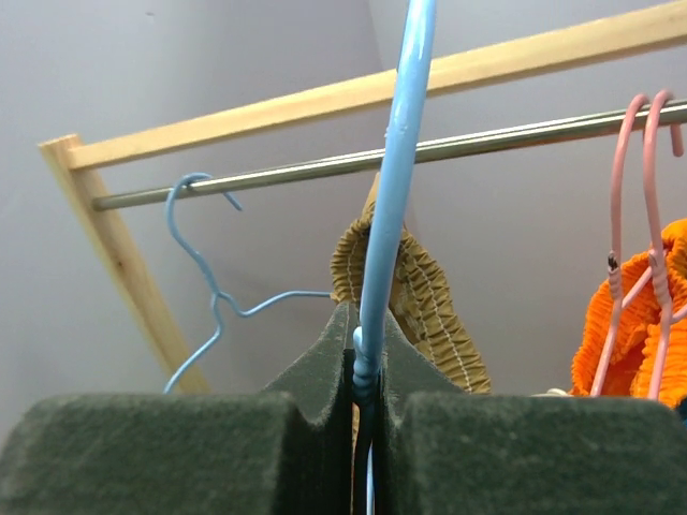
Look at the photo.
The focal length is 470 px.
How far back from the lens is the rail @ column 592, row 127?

The camera is 19.0 cm from the rail @ column 592, row 127.

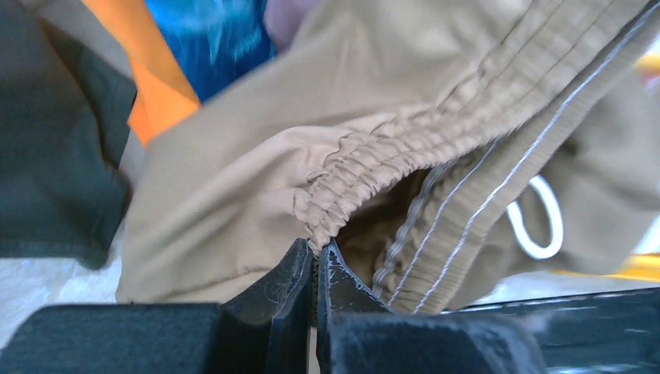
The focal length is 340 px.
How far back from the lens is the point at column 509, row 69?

The camera is 15.6 cm from the point at column 509, row 69.

